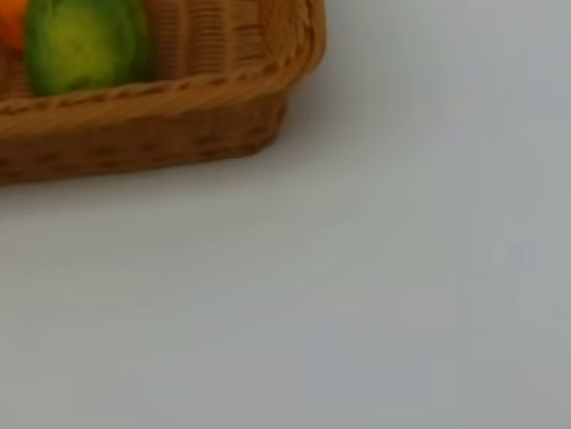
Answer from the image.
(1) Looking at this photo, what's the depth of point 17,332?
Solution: Depth: 19.5 inches.
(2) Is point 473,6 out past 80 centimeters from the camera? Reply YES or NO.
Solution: NO.
